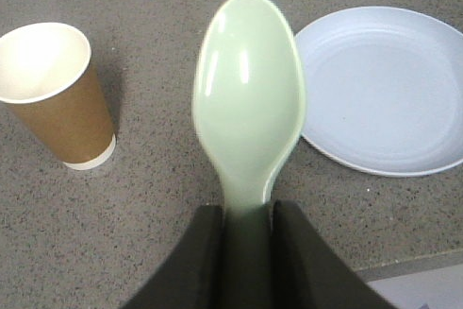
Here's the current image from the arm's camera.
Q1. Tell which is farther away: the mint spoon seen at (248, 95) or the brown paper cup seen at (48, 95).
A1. Of the mint spoon seen at (248, 95) and the brown paper cup seen at (48, 95), the one with the larger depth is the brown paper cup.

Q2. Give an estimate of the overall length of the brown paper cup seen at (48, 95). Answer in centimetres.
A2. In the real world, the longest dimension of the brown paper cup seen at (48, 95) is about 13.7 cm.

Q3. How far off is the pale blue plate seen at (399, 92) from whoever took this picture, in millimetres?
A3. The camera is separated from the pale blue plate seen at (399, 92) by 495 mm.

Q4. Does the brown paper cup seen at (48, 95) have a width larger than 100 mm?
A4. no

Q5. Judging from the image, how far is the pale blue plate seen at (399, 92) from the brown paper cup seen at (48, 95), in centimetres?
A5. The pale blue plate seen at (399, 92) and the brown paper cup seen at (48, 95) sit about 34.4 cm from each other.

